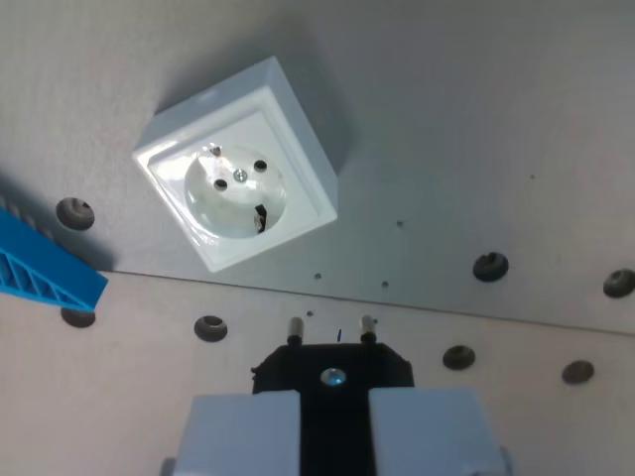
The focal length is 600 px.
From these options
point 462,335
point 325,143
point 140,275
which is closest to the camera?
point 325,143

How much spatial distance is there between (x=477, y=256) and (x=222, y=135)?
5.95 inches

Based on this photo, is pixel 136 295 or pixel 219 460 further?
pixel 136 295

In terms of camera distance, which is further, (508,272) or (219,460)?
(508,272)

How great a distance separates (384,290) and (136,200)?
13.2 cm

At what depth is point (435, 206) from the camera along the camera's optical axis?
29.8 centimetres

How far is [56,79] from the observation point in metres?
0.268

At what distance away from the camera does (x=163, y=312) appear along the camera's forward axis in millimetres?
327

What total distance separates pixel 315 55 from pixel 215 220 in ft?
0.270

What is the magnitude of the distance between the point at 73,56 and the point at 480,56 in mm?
172

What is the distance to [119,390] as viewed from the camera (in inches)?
13.89

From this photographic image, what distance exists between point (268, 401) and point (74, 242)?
0.228m

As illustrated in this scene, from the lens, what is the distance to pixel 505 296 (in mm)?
325

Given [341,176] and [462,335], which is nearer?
[341,176]

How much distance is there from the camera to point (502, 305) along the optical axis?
1.077 feet

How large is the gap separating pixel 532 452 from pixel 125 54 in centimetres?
32.3

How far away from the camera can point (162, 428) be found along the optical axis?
14.48 inches

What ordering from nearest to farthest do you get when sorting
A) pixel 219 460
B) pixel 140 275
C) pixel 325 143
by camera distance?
pixel 219 460, pixel 325 143, pixel 140 275

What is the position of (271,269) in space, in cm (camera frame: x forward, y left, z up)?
(31.3, 2.5, -1.5)

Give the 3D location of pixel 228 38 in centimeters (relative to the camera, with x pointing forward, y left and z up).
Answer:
(25.9, 3.8, 8.4)

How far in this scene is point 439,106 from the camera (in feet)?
0.900

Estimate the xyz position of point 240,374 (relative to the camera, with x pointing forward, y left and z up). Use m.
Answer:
(0.348, 0.045, -0.076)

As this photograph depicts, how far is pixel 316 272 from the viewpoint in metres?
0.315
